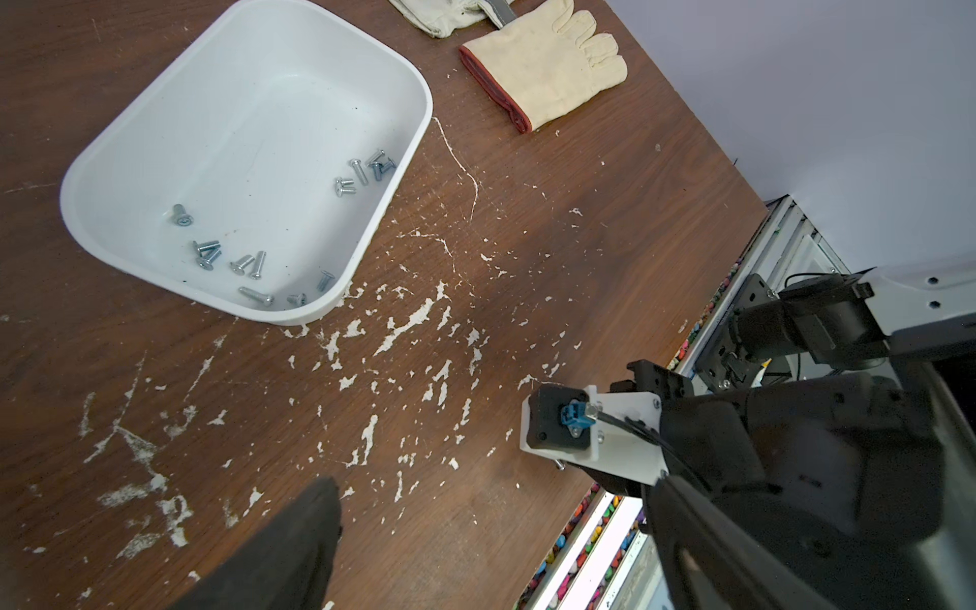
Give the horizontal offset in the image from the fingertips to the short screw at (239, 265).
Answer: About 19.6 centimeters left, I think.
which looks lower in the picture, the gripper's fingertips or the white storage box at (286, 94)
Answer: In the picture, the gripper's fingertips appear lower than the white storage box at (286, 94).
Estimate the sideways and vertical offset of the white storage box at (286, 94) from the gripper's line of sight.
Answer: The offset is 19.3 centimeters left and 10.5 centimeters up.
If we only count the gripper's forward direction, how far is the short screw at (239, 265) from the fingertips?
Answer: It's 18.6 centimeters.
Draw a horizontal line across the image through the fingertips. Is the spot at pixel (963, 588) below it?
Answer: Yes.
